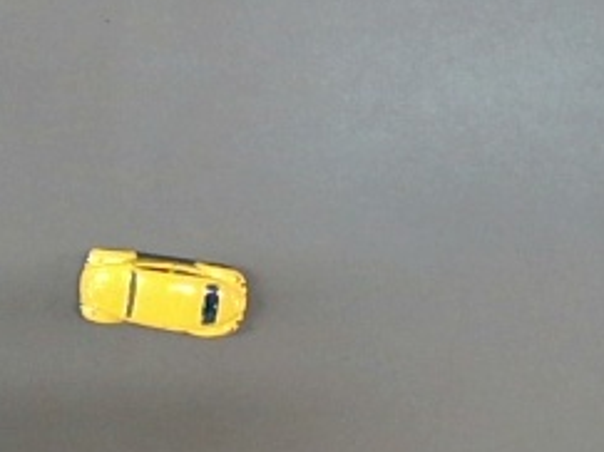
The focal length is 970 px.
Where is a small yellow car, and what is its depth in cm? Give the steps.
Location: (162, 296)
Edges: (81, 283), (246, 305)
Size in pixels = sqrt((246 - 81)^2 + (305 - 283)^2) = 166 px
Real size ≈ 10.3 cm
Distance from the camera = focal length * real size / size in pixels = 970 * 10.3 / 166 = 60.2 cm
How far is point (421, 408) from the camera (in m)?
0.628
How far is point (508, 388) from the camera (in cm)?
62.7
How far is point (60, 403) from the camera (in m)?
0.630
